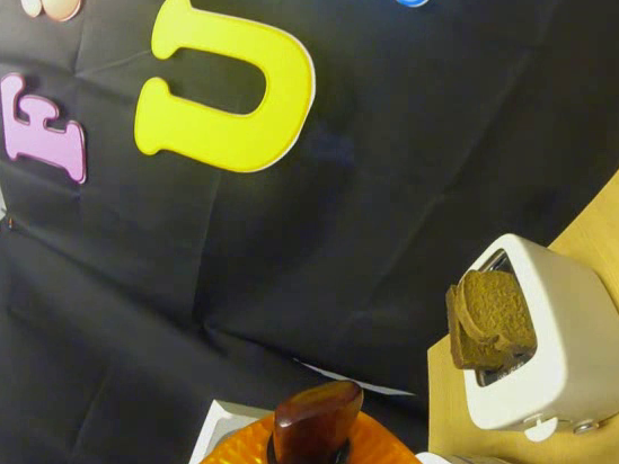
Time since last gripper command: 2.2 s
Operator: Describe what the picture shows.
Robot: A white toaster holding brown slices of bread sits on a light wooden surface, near a black cloth with colourful letters on it and an orange object with a dark brown handle-like top.
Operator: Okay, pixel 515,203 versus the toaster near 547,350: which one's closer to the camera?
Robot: the toaster near 547,350
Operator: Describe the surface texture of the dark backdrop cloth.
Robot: Wrinkled, with creases
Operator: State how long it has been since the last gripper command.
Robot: It has been 2.2 seconds since the last gripper command.
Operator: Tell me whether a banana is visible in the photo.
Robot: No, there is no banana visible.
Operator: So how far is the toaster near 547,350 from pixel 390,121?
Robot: 398 mm
